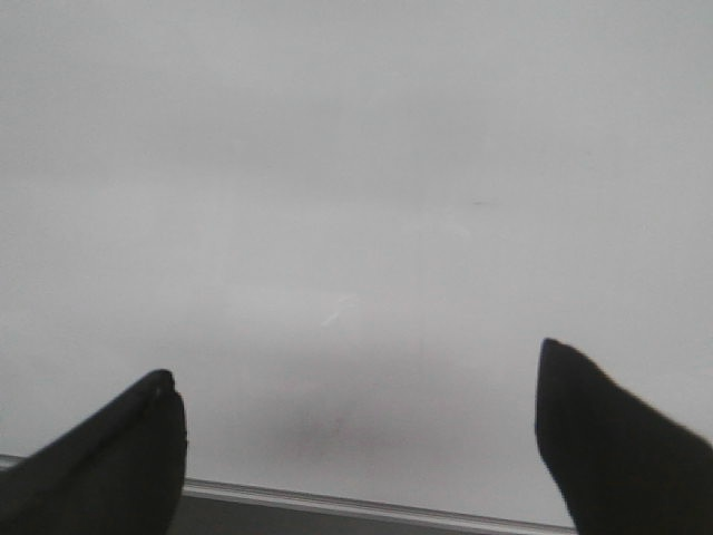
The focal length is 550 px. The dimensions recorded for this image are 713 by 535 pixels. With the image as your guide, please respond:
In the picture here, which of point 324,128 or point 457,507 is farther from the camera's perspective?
point 457,507

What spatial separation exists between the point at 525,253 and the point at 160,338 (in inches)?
9.10

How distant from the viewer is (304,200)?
0.296 meters

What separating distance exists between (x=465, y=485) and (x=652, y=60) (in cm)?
28.9

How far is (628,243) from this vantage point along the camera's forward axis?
0.936ft

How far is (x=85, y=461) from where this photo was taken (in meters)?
0.079

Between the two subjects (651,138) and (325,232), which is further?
(325,232)

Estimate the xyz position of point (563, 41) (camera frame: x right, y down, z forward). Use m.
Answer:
(0.092, -0.094, 0.244)

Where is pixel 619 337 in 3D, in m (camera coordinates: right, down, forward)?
(0.151, 0.047, 0.312)

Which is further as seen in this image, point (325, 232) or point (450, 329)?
point (450, 329)

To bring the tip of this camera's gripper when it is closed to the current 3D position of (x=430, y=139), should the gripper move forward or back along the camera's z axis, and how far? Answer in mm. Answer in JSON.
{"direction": "forward", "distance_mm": 155}

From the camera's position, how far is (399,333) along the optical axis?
33.1cm

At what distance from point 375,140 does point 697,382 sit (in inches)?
9.19

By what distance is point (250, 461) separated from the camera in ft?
1.316

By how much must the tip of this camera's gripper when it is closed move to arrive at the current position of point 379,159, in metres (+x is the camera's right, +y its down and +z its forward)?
(0.010, -0.080, 0.164)

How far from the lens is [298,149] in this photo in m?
0.283

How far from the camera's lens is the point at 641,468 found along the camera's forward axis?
0.261ft

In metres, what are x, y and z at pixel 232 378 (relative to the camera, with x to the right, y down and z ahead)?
(-0.080, 0.082, 0.365)

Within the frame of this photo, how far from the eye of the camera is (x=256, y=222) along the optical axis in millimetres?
307

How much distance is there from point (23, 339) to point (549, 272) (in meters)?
0.338

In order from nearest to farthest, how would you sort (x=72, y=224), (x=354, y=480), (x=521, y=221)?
(x=521, y=221)
(x=72, y=224)
(x=354, y=480)

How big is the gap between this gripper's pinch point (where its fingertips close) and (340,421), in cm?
26.8

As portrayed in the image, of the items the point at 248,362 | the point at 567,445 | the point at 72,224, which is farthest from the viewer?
the point at 248,362

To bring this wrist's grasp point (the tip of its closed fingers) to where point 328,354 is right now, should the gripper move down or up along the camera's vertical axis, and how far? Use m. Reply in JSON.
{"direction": "down", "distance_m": 0.031}

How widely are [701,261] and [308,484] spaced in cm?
29.5

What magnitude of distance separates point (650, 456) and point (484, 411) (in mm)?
285

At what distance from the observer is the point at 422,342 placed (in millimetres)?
332
